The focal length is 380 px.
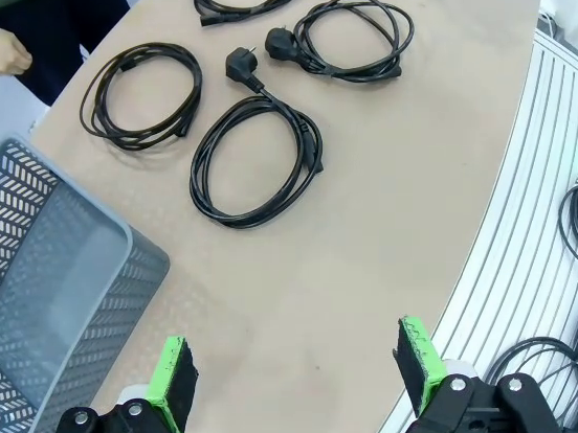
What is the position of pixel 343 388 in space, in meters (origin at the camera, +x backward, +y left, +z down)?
(-0.382, -0.060, 0.188)

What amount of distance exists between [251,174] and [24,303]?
0.348 m

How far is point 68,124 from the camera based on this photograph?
464 millimetres

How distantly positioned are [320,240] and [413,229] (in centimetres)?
10.8

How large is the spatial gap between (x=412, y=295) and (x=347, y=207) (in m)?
0.124

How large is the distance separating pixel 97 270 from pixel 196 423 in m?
0.213

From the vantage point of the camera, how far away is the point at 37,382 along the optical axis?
0.379 metres

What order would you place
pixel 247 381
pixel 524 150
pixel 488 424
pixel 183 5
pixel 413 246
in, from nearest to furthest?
pixel 488 424
pixel 247 381
pixel 413 246
pixel 183 5
pixel 524 150

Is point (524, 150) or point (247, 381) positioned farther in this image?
point (524, 150)

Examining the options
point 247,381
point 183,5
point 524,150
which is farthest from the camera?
point 524,150

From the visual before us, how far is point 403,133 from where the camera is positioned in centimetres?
44.6

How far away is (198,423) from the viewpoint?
37.5 cm

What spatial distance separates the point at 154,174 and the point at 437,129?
35.7cm

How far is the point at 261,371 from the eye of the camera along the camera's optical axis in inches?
15.28

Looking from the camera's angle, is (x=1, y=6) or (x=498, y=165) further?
(x=1, y=6)

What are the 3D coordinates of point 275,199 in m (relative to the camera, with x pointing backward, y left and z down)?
(-0.409, 0.014, -0.019)

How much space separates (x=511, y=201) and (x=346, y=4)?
0.418 metres

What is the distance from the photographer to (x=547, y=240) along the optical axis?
55.4 cm

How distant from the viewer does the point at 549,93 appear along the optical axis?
61.4cm

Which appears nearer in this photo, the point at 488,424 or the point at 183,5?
the point at 488,424

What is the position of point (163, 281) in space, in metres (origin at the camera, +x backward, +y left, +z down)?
(-0.413, 0.143, 0.075)

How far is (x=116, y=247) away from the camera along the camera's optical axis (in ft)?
1.374

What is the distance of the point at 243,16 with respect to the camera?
48.1 cm
